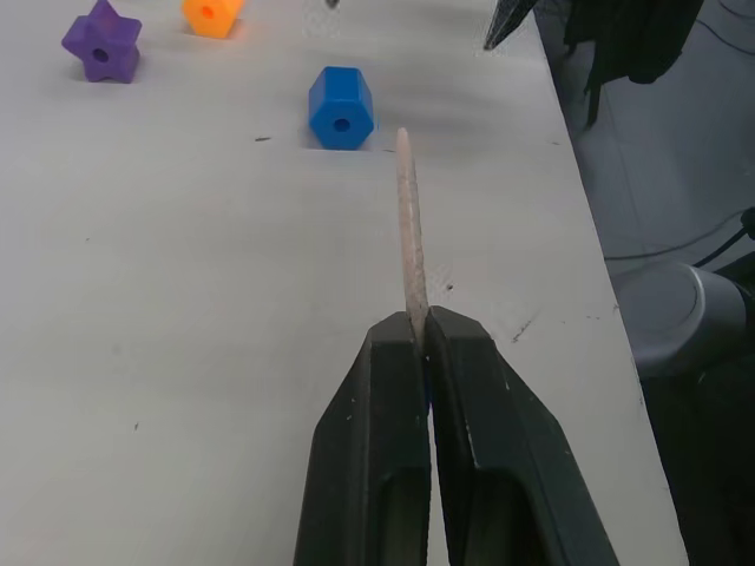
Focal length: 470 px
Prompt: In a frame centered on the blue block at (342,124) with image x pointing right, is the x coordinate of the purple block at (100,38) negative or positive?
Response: negative

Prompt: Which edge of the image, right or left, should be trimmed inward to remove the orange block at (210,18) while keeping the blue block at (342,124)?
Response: left

